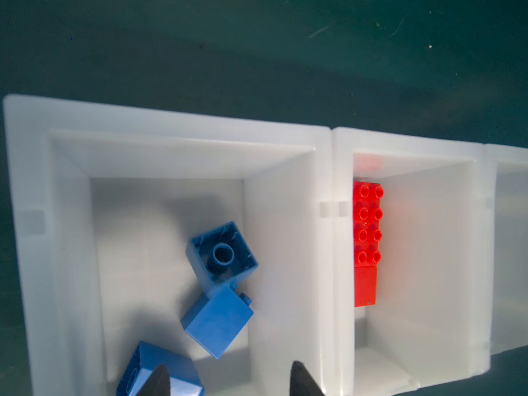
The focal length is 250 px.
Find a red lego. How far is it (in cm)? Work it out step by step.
Pixel: (368, 192)
Opposite edges: (363, 305), (369, 182)
Apparent size = √((369 − 363)² + (305 − 182)²) = 123 px
Actual size ≈ 9.6 cm
Distance = focal length × actual size ÷ apparent size = 250 × 9.6 ÷ 123 = 19.5 cm
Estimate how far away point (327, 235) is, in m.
0.11
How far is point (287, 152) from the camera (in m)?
0.11
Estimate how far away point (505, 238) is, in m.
0.22
